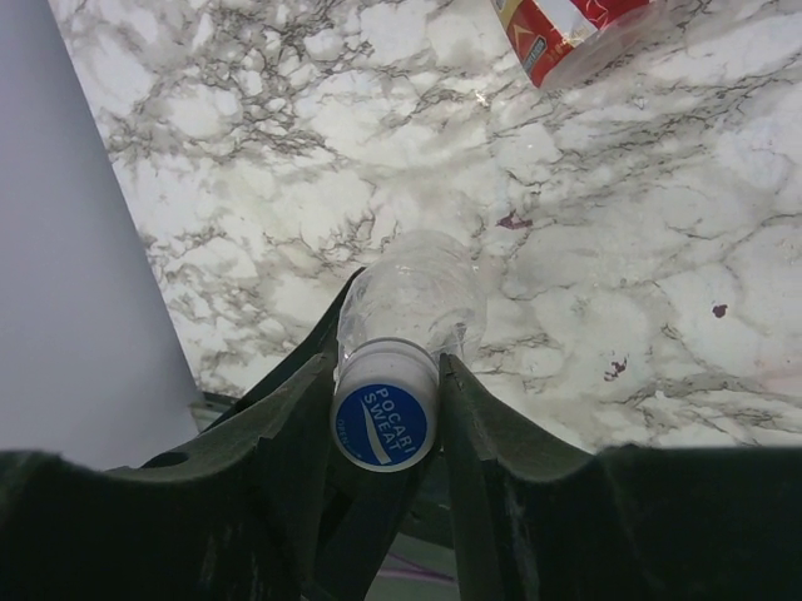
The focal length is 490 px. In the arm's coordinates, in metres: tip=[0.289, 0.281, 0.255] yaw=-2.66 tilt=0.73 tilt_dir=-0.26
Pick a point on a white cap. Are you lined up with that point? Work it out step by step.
White cap: at (385, 397)
Where the gripper would land if it went straight down: (437, 329)
Error right in the picture ≈ 0.013 m (as if seen from straight overhead; perspective puts the point's pixel left of the landing spot)
Error up in the picture ≈ 0.005 m (as if seen from straight overhead; perspective puts the point's pixel below the landing spot)
Picture right, in the arm's axes = (cos(yaw), sin(yaw)) = (cos(-2.66), sin(-2.66)) = (-0.886, -0.463)
Picture up, in the arm's axes = (-sin(yaw), cos(yaw)) = (0.463, -0.886)
Move = error right · picture right + error up · picture up = 0.013 · (-0.886, -0.463) + 0.005 · (0.463, -0.886) = (-0.009, -0.010) m
New position = tip + move = (0.289, 0.281) + (-0.009, -0.010) = (0.280, 0.271) m
Distance to move = √((-0.009)² + (-0.010)²) = 0.013 m
Lined up (within 0.02 m)? 0.013 < 0.02, so yes
